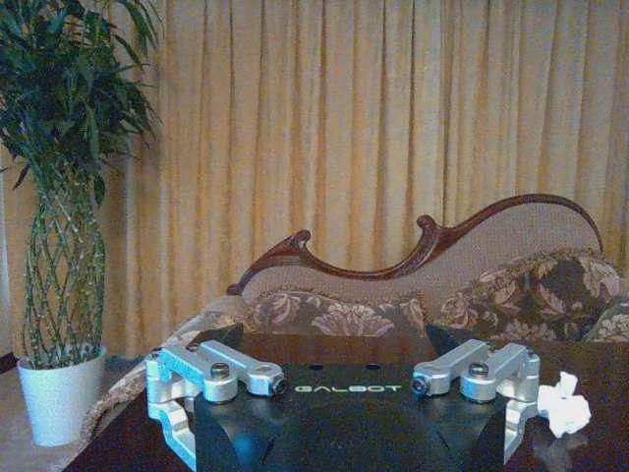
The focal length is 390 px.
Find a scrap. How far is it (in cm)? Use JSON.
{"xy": [562, 403], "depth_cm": 35.1}
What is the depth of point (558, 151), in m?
2.244
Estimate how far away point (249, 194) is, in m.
2.287
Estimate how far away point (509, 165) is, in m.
2.254
